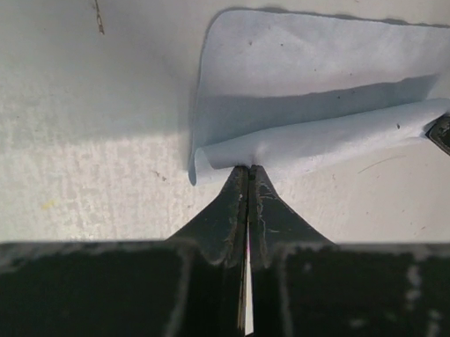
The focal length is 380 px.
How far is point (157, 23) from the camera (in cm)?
12.3
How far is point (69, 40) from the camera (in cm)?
11.4
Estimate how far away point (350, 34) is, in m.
0.16
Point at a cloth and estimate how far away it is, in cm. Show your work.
Location: (317, 82)
Edges: (318, 168), (329, 17)
Apparent size = sqrt((329 - 318)^2 + (168 - 17)^2) = 151 px
Physical size: about 6.8 cm
Distance from the camera = focal length * physical size / apparent size = 380 * 6.8 / 151 = 17.1 cm
